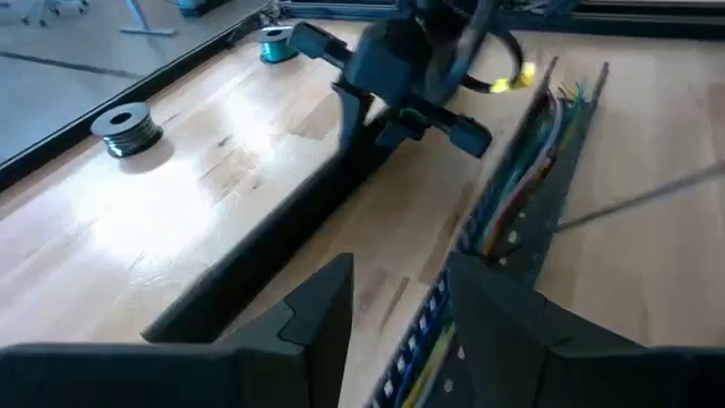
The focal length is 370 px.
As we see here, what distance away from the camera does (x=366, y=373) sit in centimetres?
22.9

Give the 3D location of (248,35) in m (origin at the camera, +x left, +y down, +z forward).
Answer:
(0.213, -0.311, 0.665)

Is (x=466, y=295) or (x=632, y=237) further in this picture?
(x=632, y=237)

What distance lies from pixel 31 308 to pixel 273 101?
328mm

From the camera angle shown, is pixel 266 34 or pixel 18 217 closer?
pixel 18 217

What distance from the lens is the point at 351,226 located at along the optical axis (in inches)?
12.42

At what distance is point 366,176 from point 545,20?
1.266 ft

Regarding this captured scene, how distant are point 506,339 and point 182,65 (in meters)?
0.657

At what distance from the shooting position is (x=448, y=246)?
0.944 feet

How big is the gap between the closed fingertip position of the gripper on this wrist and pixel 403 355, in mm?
138

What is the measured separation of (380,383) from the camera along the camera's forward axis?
0.217 m

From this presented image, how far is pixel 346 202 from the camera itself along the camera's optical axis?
0.336 metres

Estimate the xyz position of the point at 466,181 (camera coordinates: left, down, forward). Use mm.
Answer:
(-92, -22, 334)

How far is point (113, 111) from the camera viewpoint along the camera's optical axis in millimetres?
452

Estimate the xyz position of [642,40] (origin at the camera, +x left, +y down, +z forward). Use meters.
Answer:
(-0.360, -0.215, 0.470)

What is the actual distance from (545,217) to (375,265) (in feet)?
0.464

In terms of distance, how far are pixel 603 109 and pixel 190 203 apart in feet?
1.430

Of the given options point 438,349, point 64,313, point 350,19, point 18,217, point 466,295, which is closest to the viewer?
point 466,295

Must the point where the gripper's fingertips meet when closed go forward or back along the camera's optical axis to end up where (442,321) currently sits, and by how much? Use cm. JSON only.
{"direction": "forward", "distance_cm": 13.4}

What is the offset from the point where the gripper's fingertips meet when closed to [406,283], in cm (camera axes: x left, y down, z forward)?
(-2.0, 3.8, 16.0)

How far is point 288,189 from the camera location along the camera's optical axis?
14.10 inches

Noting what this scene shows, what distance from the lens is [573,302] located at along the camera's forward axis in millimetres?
243

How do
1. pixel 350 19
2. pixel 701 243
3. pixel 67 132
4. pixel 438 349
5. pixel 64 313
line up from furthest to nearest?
pixel 350 19
pixel 67 132
pixel 64 313
pixel 701 243
pixel 438 349

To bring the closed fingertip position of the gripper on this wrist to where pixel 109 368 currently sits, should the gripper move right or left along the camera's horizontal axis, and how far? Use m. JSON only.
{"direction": "left", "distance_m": 0.035}

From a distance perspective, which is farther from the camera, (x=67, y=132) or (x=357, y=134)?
(x=67, y=132)

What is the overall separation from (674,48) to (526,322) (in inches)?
22.13

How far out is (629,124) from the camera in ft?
1.184
